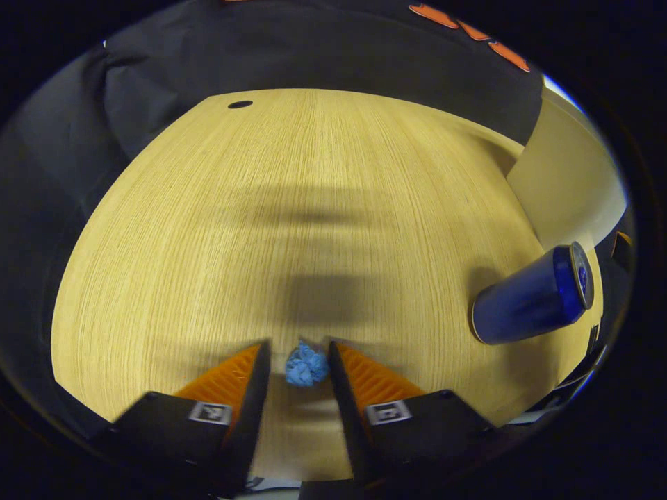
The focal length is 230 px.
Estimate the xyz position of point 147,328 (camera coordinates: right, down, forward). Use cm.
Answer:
(-16.1, 8.0, 13.4)

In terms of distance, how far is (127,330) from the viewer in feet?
0.416

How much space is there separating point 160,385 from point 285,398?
0.110 meters

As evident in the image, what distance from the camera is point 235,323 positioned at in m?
0.152

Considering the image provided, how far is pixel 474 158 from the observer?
13.51 inches

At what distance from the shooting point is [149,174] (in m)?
0.234

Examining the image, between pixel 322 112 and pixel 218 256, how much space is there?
0.367 m

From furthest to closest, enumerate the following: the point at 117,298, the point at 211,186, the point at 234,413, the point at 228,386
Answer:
1. the point at 211,186
2. the point at 117,298
3. the point at 228,386
4. the point at 234,413

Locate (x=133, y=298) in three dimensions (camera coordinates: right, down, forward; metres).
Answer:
(-0.189, 0.054, 0.144)

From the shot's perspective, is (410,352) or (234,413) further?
(410,352)

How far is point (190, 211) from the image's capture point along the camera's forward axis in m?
0.204

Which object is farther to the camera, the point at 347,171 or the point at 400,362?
the point at 347,171

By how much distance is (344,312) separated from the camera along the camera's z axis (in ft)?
0.553

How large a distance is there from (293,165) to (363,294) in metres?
0.192

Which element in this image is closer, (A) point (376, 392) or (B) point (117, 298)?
(A) point (376, 392)

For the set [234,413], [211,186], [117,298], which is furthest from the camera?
[211,186]

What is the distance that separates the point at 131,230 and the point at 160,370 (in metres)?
0.186

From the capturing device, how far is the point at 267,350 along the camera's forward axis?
13.5 cm

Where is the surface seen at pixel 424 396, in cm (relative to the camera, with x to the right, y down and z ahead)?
(4.3, 7.1, 7.1)

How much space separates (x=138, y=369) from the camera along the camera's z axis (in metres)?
0.110

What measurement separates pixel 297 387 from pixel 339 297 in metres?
0.087

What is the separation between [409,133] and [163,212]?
16.59 inches

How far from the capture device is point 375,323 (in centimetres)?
16.7
